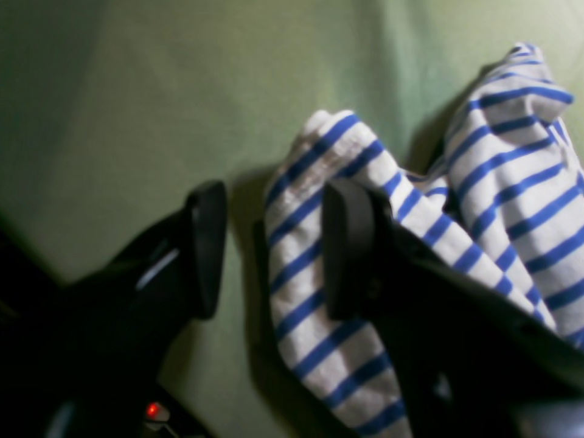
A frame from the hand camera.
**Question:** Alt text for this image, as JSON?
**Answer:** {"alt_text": "Blue and white striped fabric lying on a green surface, with dark gripper fingers in front."}

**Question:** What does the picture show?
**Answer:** A robot gripper's dark fingers are held over a crumpled, striped piece of cloth on a plain surface.

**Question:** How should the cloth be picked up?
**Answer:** Pinch a raised fold gently between the fingers and lift slowly.

**Question:** distance the point seen at (521, 183) and the table seen at (126, 92)
Tell me briefly.
**Answer:** Just about 205 mm.

**Question:** Work out how far the point seen at (521, 183) is from the camera's viewpoint. Tell me briefly.
**Answer:** Depth: 175 mm.

**Question:** From this vantage point, how far off is the table seen at (126, 92)? Tell me briefly.
**Answer:** About 157 mm from the camera.

